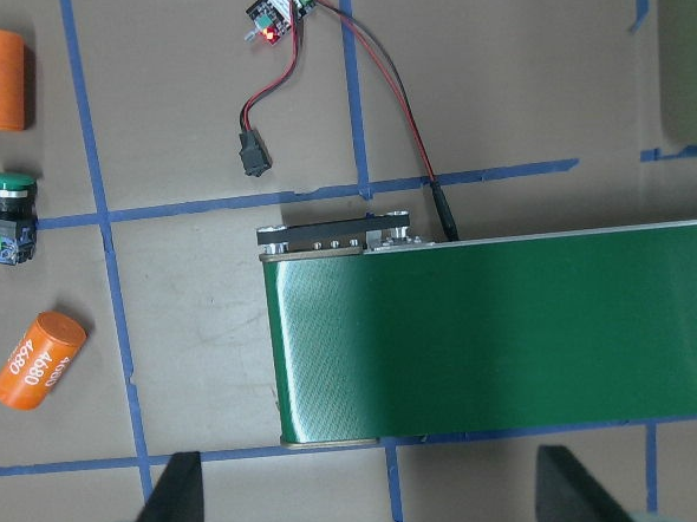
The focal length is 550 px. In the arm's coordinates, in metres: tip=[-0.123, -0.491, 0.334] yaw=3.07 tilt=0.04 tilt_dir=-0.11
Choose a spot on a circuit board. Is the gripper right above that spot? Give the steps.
Circuit board: pixel (269, 11)
Going straight down, the gripper lands at: (355, 299)
Offset right in the image ≈ -0.066 m
Offset up in the image ≈ 0.237 m
Image right, in the arm's axes = (cos(yaw), sin(yaw)) = (cos(3.07), sin(3.07)) = (-0.997, 0.072)
Image up, in the arm's axes = (-sin(yaw), cos(yaw)) = (-0.072, -0.997)
Move = offset right · image right + offset up · image up = -0.066 · (-0.997, 0.072) + 0.237 · (-0.072, -0.997) = (0.049, -0.241) m
Target = tip + move = (-0.123, -0.491) + (0.049, -0.241) = (-0.074, -0.732) m
Length of the move = √(0.049² + (-0.241)²) = 0.246 m
Lined up (within 0.02 m)? 0.246 ≥ 0.02, so no
